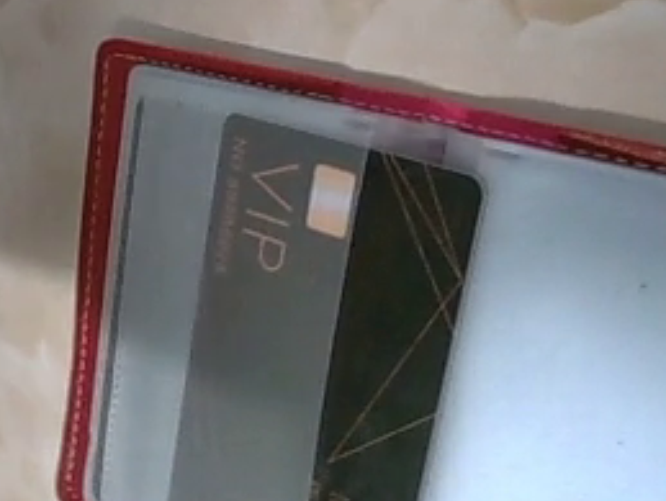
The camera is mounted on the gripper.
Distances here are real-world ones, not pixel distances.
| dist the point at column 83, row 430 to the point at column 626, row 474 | 126mm. |
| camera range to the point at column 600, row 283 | 151mm. |
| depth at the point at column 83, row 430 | 227mm. |
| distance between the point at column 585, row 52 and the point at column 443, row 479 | 73mm. |
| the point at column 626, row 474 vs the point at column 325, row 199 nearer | The point at column 626, row 474. |
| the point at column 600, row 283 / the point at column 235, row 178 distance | 75mm. |
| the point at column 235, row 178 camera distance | 194mm. |
